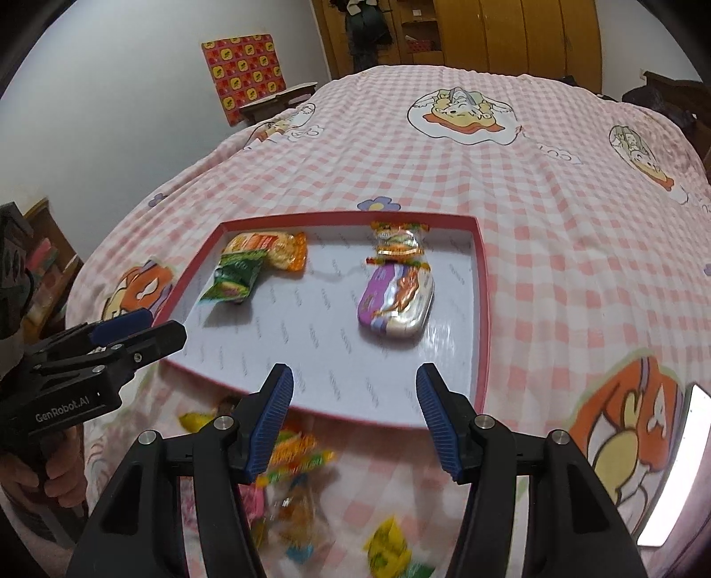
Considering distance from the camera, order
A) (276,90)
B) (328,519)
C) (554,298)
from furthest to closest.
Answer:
(276,90), (554,298), (328,519)

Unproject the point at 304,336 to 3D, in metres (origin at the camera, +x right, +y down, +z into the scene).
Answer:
(-0.041, 0.030, 0.211)

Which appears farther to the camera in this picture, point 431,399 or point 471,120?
point 471,120

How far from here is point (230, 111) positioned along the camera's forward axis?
1587 mm

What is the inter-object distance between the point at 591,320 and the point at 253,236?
327mm

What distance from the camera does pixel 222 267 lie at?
0.233m

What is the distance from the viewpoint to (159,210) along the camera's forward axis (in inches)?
17.51

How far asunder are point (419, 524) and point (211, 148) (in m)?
2.195

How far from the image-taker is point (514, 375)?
15.8 cm

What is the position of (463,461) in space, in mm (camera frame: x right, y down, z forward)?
(31, 47, 64)

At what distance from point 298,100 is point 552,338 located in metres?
2.429

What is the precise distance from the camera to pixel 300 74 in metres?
2.149

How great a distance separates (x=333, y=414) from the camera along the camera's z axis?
140 mm

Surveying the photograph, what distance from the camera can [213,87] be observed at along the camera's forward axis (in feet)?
4.422

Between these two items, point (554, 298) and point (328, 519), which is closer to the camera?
point (328, 519)

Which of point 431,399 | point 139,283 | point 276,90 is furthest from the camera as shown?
point 276,90

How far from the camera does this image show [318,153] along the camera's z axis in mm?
441

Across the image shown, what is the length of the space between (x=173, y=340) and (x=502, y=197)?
0.351 m

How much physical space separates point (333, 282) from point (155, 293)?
0.239 metres

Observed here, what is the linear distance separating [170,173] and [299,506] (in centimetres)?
193.7

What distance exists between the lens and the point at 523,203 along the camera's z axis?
0.269 m

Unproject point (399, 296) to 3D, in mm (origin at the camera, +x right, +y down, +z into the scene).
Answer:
(31, -2, 194)

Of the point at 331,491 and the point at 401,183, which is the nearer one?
the point at 331,491
